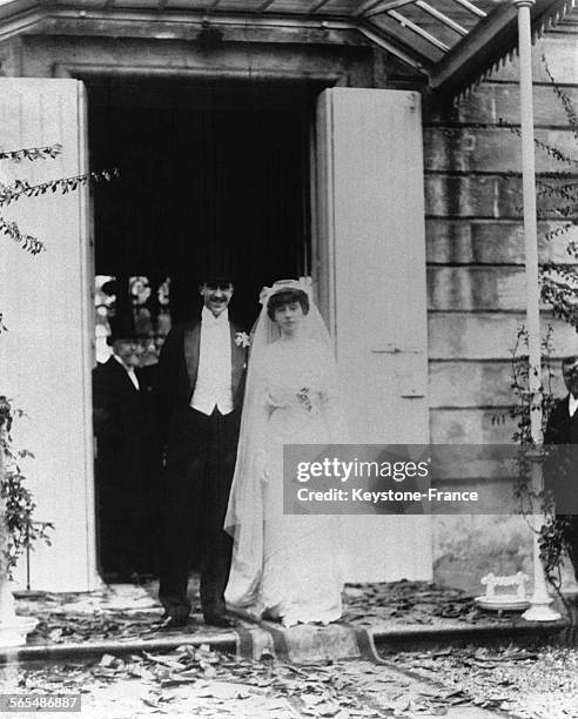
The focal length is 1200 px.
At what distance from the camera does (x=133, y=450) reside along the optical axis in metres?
6.55

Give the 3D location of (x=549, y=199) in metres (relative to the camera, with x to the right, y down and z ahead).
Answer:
(1.30, -0.80, 5.96)

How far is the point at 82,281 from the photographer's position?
5465 millimetres

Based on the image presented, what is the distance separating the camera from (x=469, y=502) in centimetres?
594

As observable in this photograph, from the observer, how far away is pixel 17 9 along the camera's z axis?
5.39 meters

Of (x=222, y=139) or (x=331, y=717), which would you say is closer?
(x=331, y=717)

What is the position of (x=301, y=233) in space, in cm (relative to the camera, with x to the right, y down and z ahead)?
(6, -62, 592)

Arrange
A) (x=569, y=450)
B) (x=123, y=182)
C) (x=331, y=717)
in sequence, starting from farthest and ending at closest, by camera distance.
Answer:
(x=123, y=182)
(x=569, y=450)
(x=331, y=717)

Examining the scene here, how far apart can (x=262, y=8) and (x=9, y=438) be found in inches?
89.7

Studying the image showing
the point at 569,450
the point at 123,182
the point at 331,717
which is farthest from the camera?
the point at 123,182

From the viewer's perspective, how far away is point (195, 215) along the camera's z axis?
293 inches

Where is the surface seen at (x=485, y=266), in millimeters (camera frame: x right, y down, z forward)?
(975, -463, 5938)

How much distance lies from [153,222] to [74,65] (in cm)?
229

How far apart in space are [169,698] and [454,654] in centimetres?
132

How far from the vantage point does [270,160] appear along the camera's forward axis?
20.7 feet

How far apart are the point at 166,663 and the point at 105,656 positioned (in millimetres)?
254

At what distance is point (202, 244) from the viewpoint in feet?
19.5

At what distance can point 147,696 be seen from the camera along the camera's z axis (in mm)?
4723

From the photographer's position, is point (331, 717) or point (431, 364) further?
point (431, 364)

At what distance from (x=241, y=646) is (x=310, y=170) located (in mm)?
2311

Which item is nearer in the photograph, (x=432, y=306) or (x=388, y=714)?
(x=388, y=714)

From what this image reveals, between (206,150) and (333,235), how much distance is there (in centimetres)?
135

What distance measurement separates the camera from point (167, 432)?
584 centimetres
